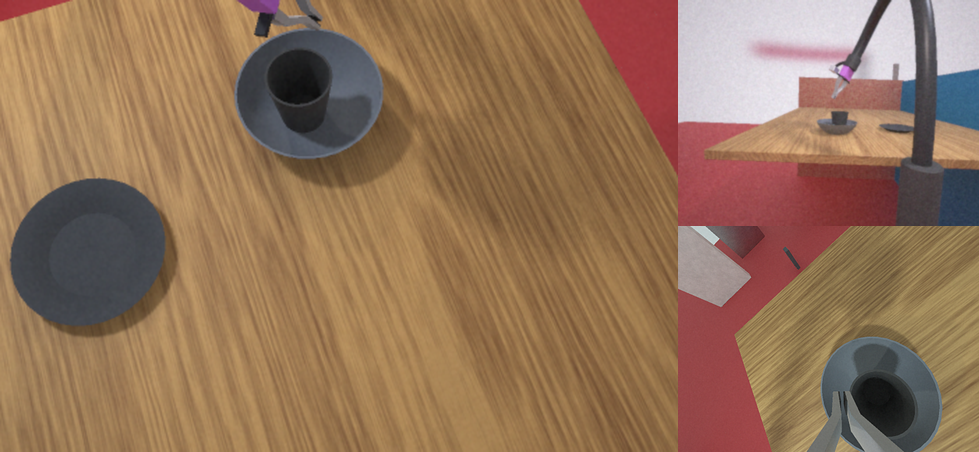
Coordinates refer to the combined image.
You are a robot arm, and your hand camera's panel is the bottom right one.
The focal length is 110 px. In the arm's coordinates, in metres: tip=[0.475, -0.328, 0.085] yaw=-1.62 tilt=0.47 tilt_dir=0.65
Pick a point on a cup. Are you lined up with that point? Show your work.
Cup: pixel (885, 402)
Going straight down, the gripper lands at: (850, 388)
Offset right in the picture ≈ 0.050 m
Offset up in the picture ≈ -0.035 m
Picture right, in the arm's axes = (cos(yaw), sin(yaw)) = (cos(-1.62), sin(-1.62)) = (-0.049, -0.999)
Picture up, in the arm's axes = (-sin(yaw), cos(yaw)) = (0.999, -0.049)
Move = offset right × picture right + offset up × picture up = 0.050 × (-0.049, -0.999) + (-0.035) × (0.999, -0.049) = (-0.037, -0.048) m
Goal = tip + move = (0.475, -0.328) + (-0.037, -0.048) = (0.438, -0.376) m
Distance to move = √((-0.037)² + (-0.048)²) = 0.061 m
Lined up (within 0.02 m)? 0.061 ≥ 0.02, so no
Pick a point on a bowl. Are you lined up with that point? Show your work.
Bowl: pixel (892, 361)
Going straight down, the gripper lands at: (850, 388)
Offset right in the picture ≈ 0.071 m
Offset up in the picture ≈ 0.039 m
Picture right, in the arm's axes = (cos(yaw), sin(yaw)) = (cos(-1.62), sin(-1.62)) = (-0.049, -0.999)
Picture up, in the arm's axes = (-sin(yaw), cos(yaw)) = (0.999, -0.049)
Move = offset right × picture right + offset up × picture up = 0.071 × (-0.049, -0.999) + 0.039 × (0.999, -0.049) = (0.035, -0.073) m
Goal = tip + move = (0.475, -0.328) + (0.035, -0.073) = (0.510, -0.401) m
Distance to move = √(0.035² + (-0.073)²) = 0.081 m
Lined up (within 0.02 m)? 0.081 ≥ 0.02, so no
